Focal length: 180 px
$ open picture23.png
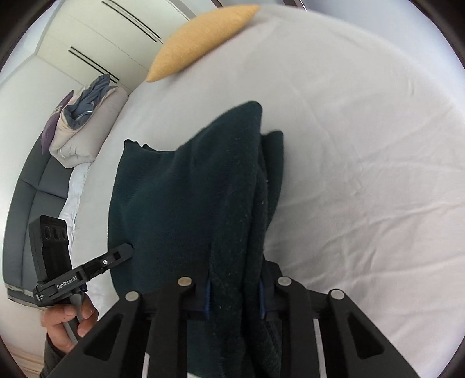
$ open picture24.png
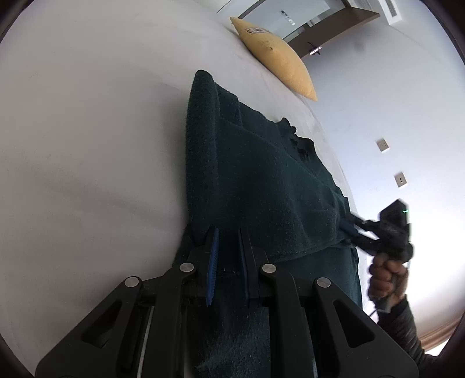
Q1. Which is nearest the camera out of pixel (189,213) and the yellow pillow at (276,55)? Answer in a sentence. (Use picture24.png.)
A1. For pixel (189,213) versus the yellow pillow at (276,55), closer to the camera is pixel (189,213).

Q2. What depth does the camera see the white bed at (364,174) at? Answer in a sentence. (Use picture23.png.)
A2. Relative to the camera, the white bed at (364,174) sits at a depth of 13.4 centimeters.

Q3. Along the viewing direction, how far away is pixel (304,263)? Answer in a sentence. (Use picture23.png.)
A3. Pixel (304,263) sits 14.5 centimeters from the camera.

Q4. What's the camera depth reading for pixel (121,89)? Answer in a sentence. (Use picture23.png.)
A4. The camera sees pixel (121,89) at a depth of 97.6 centimeters.

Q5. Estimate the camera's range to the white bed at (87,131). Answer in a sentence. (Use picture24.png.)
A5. Measured from the camera, the white bed at (87,131) is 8.4 centimeters away.

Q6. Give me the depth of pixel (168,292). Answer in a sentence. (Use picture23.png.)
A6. The distance between the lens and pixel (168,292) is 6.9 centimeters.

